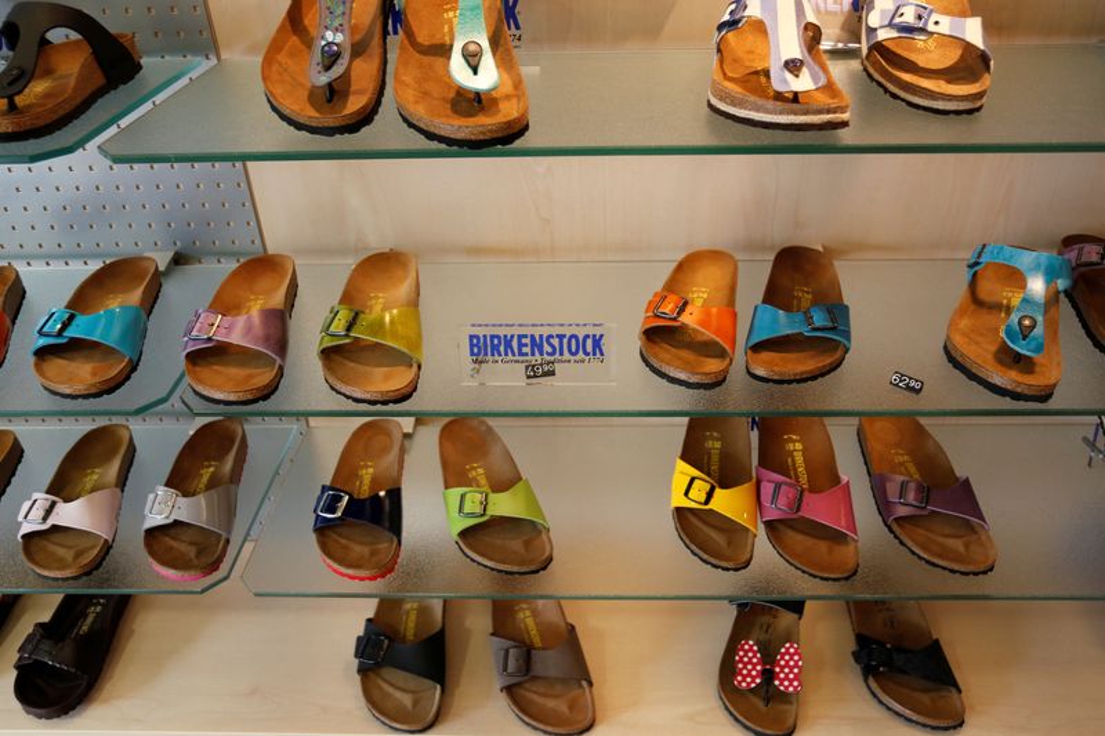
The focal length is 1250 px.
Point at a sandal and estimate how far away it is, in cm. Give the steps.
Location: (196, 503)
Endpoints: (169, 579), (228, 419)
Span in pixels = sqrt((228 - 169)^2 + (579 - 419)^2) = 171 px
Actual span ≈ 22.6 cm
Distance = focal length * actual span / span in pixels = 1250 * 22.6 / 171 = 165.2 cm
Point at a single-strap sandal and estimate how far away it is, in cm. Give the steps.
Location: (363, 504)
Endpoints: (350, 579), (379, 420)
Span in pixels = sqrt((379 - 350)^2 + (579 - 420)^2) = 162 px
Actual span ≈ 21.3 cm
Distance = focal length * actual span / span in pixels = 1250 * 21.3 / 162 = 164.4 cm
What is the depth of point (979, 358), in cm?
148.1
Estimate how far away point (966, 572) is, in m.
1.611
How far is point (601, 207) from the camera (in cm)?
163.4
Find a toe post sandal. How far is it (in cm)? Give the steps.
Location: (1010, 322)
Endpoints: (1006, 395), (1014, 246)
Span in pixels = sqrt((1014 - 1006)^2 + (395 - 246)^2) = 149 px
Actual span ≈ 17.8 cm
Distance = focal length * actual span / span in pixels = 1250 * 17.8 / 149 = 149.3 cm
